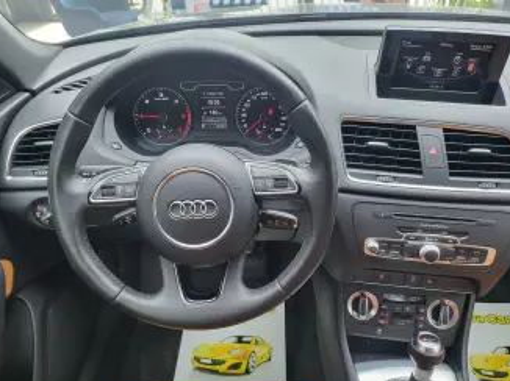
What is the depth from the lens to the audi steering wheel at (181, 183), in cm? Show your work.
Opposite edges: (48, 185), (337, 185)
Actual size across the view ≈ 39.2 cm
Size in the image = 337 - 48 = 289 px
Focal length ≈ 390 px
Depth = focal length * actual size / size in the image = 390 * 39.2 / 289 = 52.9 cm
